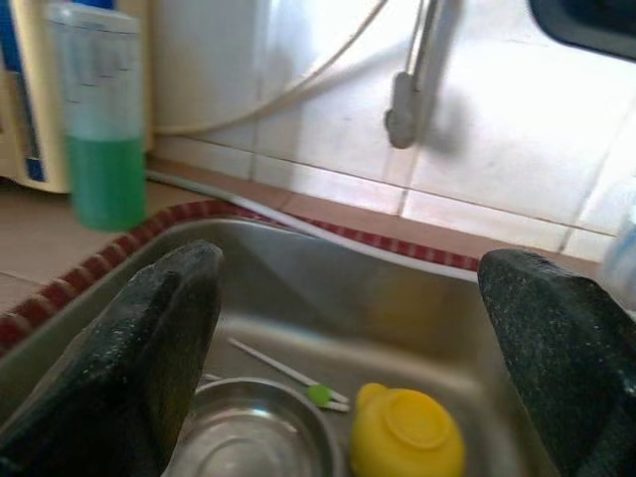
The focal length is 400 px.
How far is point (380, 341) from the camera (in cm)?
46.3
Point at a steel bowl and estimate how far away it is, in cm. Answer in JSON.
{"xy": [250, 426], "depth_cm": 38.8}
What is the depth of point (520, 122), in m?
0.419
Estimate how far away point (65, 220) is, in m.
0.352
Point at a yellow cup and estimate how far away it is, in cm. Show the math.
Pixel: (404, 436)
Edges: (353, 430), (458, 430)
Size in the image = 458 - 353 = 105 px
Real size ≈ 9.4 cm
Distance = focal length · real size / size in the image = 400 · 9.4 / 105 = 35.8 cm
